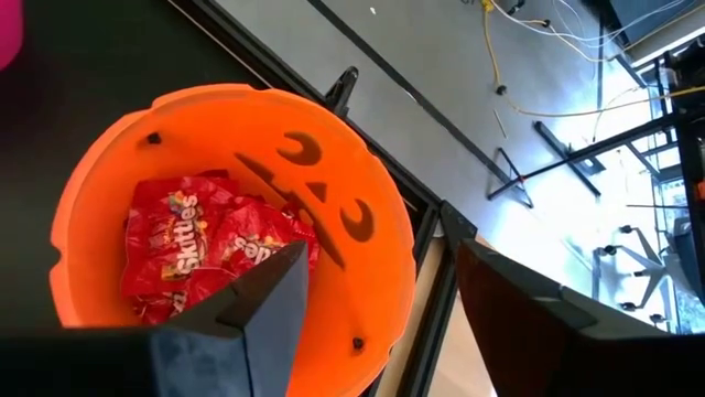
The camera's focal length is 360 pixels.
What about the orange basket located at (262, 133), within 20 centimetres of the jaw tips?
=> yep
